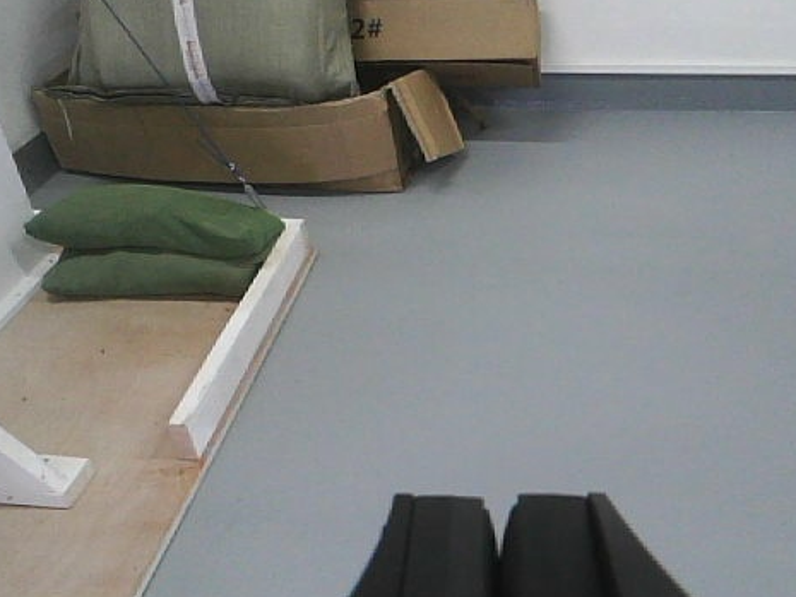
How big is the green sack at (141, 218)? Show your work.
Actual size ≈ 47.0 cm
Edges: (41, 212), (283, 228)
Apparent size = √((283 - 41)² + (228 - 212)²) = 243 px
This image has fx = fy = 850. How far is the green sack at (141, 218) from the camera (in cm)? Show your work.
Depth = focal length × actual size / apparent size = 850 × 47.0 / 243 = 164.4 cm
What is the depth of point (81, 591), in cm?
118.3
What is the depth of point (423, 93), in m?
2.14
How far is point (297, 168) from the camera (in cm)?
208.1
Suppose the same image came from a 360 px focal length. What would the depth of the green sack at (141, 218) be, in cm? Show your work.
Depth = focal length × actual size / apparent size = 360 × 47.0 / 243 = 69.6 cm
